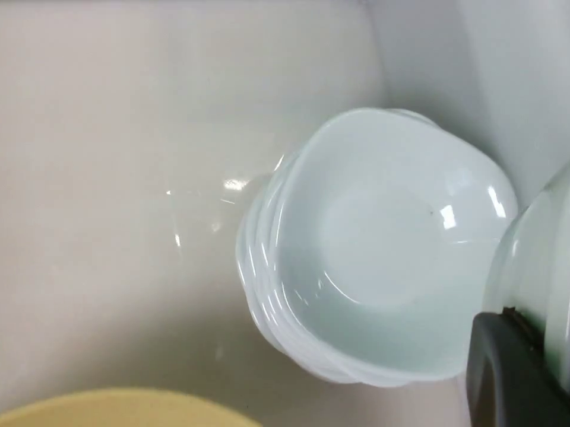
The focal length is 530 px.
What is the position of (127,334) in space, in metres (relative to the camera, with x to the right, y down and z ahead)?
(-0.085, 0.066, 0.298)

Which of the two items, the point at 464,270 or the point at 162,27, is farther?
the point at 162,27

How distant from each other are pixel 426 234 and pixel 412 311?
42mm

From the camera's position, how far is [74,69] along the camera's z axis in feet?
1.063

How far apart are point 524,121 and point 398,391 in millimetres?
180

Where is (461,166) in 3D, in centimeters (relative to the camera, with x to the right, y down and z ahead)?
(9.0, -2.4, 26.8)

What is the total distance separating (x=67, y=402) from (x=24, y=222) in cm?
12.6

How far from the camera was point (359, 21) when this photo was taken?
1.260 ft

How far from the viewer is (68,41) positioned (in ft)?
1.072

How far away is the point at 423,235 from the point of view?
27.7cm

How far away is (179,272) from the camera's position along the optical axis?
0.314 metres

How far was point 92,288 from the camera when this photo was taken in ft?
0.982

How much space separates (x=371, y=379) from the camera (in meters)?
0.241

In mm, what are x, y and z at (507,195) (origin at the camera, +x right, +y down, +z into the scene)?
(114, -9, 268)

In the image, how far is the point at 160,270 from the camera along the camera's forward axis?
1.021 feet

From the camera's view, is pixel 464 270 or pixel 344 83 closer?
pixel 464 270

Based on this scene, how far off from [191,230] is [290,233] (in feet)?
0.319

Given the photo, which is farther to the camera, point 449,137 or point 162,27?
point 162,27

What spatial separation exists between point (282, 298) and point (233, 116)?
0.150 m

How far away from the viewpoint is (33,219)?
29.9 cm

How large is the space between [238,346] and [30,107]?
0.178 m
